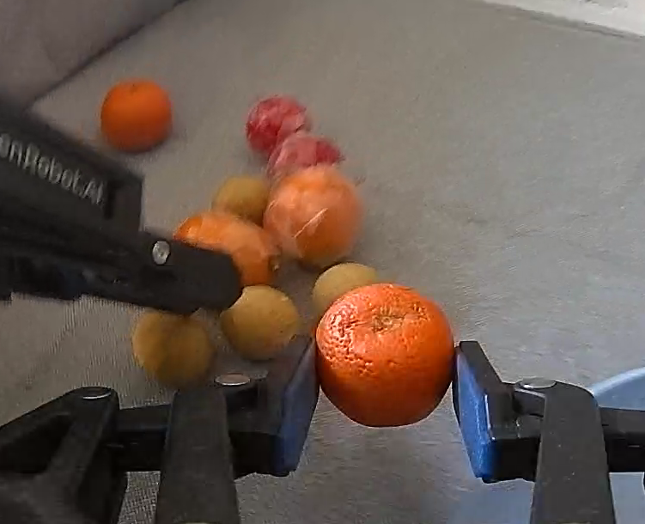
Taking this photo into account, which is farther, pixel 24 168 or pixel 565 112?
pixel 565 112

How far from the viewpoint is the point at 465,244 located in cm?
27.2

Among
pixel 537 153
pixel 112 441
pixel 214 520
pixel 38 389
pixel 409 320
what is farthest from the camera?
pixel 537 153

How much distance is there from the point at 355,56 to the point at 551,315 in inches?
8.45

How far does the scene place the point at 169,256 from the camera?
0.524 feet

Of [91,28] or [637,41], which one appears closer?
[91,28]

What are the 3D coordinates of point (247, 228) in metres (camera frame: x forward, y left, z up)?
(0.247, 0.029, 0.013)

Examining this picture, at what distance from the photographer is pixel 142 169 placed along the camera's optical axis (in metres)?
0.320

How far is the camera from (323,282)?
0.238m

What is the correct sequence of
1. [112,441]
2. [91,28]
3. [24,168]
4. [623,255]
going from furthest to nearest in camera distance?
[91,28]
[623,255]
[24,168]
[112,441]

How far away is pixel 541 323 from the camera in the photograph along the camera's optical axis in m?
0.240

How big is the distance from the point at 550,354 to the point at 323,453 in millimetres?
91

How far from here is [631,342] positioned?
0.228 metres

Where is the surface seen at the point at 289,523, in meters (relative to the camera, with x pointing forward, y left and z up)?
(0.195, 0.012, -0.084)

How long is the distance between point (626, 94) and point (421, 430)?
243 millimetres

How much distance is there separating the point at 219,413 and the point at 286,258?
176 millimetres

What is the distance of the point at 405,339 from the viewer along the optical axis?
0.450ft

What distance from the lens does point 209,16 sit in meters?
0.417

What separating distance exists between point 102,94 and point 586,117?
0.898ft

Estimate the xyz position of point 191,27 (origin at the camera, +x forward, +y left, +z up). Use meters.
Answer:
(0.406, 0.090, 0.155)

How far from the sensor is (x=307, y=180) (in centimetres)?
25.5

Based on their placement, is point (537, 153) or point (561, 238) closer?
point (561, 238)

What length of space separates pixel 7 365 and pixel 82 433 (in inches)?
7.29
